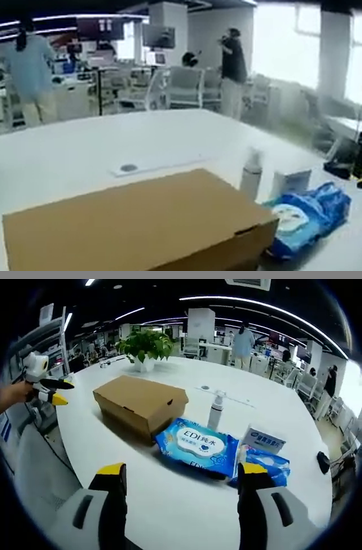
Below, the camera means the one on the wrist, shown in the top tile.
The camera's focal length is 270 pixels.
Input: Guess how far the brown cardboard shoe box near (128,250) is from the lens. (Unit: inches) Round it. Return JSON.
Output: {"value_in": 9}
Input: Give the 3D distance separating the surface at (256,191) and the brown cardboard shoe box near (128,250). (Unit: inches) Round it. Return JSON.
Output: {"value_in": 12}
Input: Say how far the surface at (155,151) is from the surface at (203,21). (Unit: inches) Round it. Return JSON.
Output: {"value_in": 239}
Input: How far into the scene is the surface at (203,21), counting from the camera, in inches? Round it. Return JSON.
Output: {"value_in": 240}
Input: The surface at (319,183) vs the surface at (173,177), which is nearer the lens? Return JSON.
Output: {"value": "surface at (173,177)"}
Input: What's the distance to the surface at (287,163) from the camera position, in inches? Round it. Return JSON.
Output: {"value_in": 31}
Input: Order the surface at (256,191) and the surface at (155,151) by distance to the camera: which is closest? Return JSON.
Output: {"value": "surface at (256,191)"}
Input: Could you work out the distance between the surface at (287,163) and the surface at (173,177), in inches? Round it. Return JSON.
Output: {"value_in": 21}
